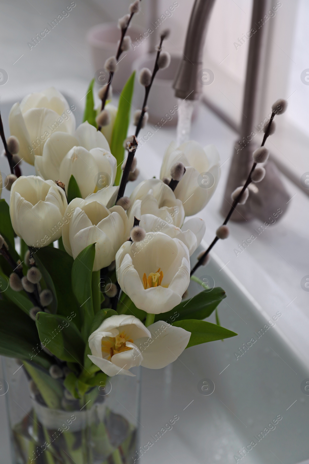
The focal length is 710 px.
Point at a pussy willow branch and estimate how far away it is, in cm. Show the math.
Position in the image: (234, 202)
Opposite edges: (191, 274), (273, 111)
Span in pixels = √((273 - 191)² + (274 - 111)²) = 182 px
Actual span ≈ 14.7 cm
Depth = focal length × actual span / span in pixels = 710 × 14.7 / 182 = 57.3 cm
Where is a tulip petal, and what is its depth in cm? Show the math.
Position in the image: (36, 210)
Opposite edges: (30, 176), (44, 245)
Span in pixels = √((44 - 30)² + (245 - 176)²) = 70 px
Actual span ≈ 5.2 cm
Depth = focal length × actual span / span in pixels = 710 × 5.2 / 70 = 52.7 cm
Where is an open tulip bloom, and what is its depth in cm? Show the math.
Position in the image: (135, 345)
Opposite edges: (90, 347), (188, 341)
Span in pixels = √((188 - 90)² + (347 - 341)²) = 98 px
Actual span ≈ 7.2 cm
Depth = focal length × actual span / span in pixels = 710 × 7.2 / 98 = 52.2 cm
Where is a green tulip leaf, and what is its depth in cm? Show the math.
Position in the image: (122, 124)
Opposite edges: (115, 184), (134, 72)
Span in pixels = √((134 - 115)² + (184 - 72)²) = 114 px
Actual span ≈ 10.7 cm
Depth = focal length × actual span / span in pixels = 710 × 10.7 / 114 = 66.6 cm
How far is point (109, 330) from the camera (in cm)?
51.4
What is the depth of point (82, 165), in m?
0.554
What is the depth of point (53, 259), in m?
0.588
